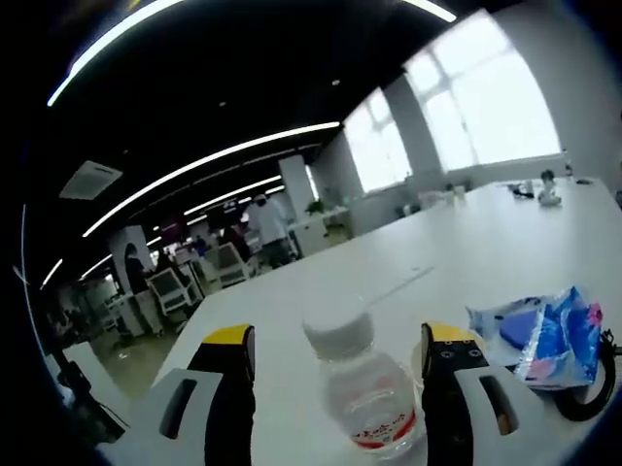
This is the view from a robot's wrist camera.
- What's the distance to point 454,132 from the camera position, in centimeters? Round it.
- Depth: 201 cm.
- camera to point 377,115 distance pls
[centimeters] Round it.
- I'd say 318 cm.
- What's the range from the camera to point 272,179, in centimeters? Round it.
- It's 565 cm away.
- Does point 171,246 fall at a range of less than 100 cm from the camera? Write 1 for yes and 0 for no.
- 0
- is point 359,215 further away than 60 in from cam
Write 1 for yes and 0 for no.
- 1
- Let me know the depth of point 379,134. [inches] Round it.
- I'd estimate 133 in.
